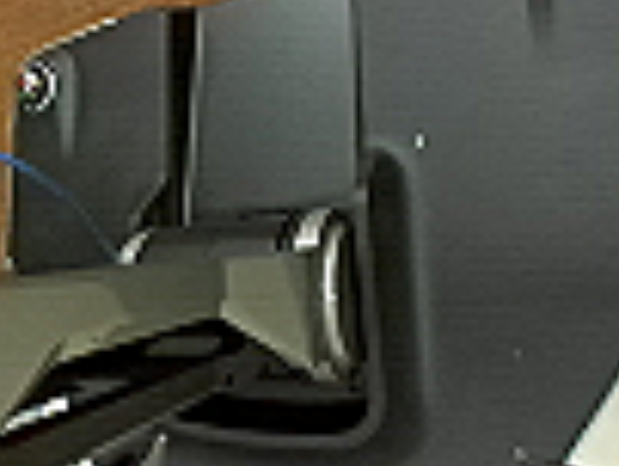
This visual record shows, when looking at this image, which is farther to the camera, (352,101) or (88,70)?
(88,70)

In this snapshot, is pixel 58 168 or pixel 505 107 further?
pixel 58 168

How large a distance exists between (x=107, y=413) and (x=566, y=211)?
1.033 feet

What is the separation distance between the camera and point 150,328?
0.227 metres

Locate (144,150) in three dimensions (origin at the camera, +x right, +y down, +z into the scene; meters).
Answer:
(-0.163, -0.082, 0.532)

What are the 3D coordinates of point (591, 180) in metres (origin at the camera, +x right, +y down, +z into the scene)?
(0.184, -0.034, 0.386)

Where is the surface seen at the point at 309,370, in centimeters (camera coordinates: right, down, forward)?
(-0.1, 8.7, 35.3)

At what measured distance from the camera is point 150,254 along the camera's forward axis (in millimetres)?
387

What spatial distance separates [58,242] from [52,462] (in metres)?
0.422

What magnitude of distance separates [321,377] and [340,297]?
5.4 centimetres

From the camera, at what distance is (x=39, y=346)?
171 millimetres

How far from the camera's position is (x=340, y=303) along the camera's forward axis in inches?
14.23

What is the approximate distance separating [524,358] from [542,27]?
0.229 m

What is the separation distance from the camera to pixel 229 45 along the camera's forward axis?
0.550 m

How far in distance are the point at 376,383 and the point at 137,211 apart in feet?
0.929

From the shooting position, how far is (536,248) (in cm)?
38.9

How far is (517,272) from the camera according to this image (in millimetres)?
390

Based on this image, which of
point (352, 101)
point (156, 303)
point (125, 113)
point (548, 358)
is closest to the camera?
point (156, 303)

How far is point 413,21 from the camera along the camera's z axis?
43.7 cm

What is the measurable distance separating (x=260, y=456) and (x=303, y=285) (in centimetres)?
17.0

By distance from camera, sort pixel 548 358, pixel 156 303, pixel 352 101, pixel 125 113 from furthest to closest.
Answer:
pixel 125 113
pixel 352 101
pixel 548 358
pixel 156 303

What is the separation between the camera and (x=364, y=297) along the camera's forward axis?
1.267 feet
